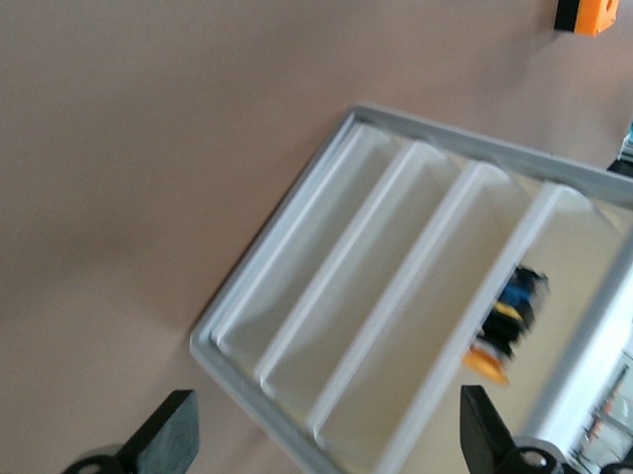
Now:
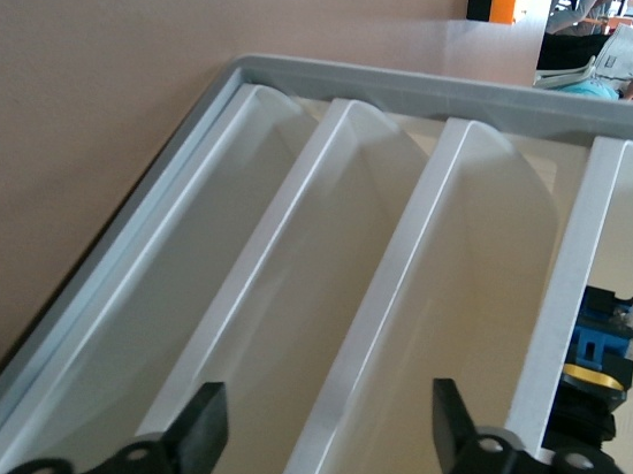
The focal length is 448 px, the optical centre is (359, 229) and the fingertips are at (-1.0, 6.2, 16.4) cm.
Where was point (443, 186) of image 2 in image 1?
[460, 202]
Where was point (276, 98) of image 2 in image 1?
[375, 132]
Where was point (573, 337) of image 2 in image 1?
[505, 289]
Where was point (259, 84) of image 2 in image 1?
[365, 122]
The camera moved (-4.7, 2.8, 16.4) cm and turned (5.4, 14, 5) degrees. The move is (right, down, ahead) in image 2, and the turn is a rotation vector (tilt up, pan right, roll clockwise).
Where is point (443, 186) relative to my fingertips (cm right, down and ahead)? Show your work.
Match in image 1: (460, 202)
Lens distortion: small
With the camera's turn undone = (460, 202) rotated by (-5.4, -14, -5) degrees = (348, 241)
Shift in x = 348 - 443 = -95 px
Pixels from centre = 348 - 359 = -11 px
Depth = (focal length · move right - pixels from centre · move ahead) / shift = (448 · (-4.7) - (-11) · 16.4) / (-95) = (-2105.6 - (-180.4)) / (-95) = -1925.2 / (-95) = 20.3 cm
Right of the camera = (x - centre x) · depth / focal length = (443 - 359) · 20.3 / 448 = 3.8 cm
Down from the camera = (y - centre y) · depth / focal length = (186 - 229) · 20.3 / 448 = -1.9 cm
Offset = (right, down, depth) - fingertips = (3.8, -1.9, 20.3) - (-1.0, 6.2, 16.4) = (4.8, -8.1, 3.9) cm
Between the fingers? no
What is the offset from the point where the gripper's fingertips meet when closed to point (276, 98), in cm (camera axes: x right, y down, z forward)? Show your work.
Match in image 1: (375, 132)
Lens distortion: small
With the camera's turn undone = (375, 132) rotated by (-5.4, -14, -5) degrees = (258, 178)
Shift in y = 178 - 98 = 80 px
Pixels from centre = 178 - 229 = -51 px
Depth = (focal length · move down - pixels from centre · move ahead) / shift = (448 · 2.8 - (-51) · 16.4) / 80 = (1254.4 - (-836.4)) / 80 = 2090.8 / 80 = 26.1 cm
Right of the camera = (x - centre x) · depth / focal length = (276 - 359) · 26.1 / 448 = -4.8 cm
Down from the camera = (y - centre y) · depth / focal length = (98 - 229) · 26.1 / 448 = -7.6 cm
Offset = (right, down, depth) - fingertips = (-4.8, -7.6, 26.1) - (-1.0, 6.2, 16.4) = (-3.8, -13.8, 9.7) cm
Between the fingers? no
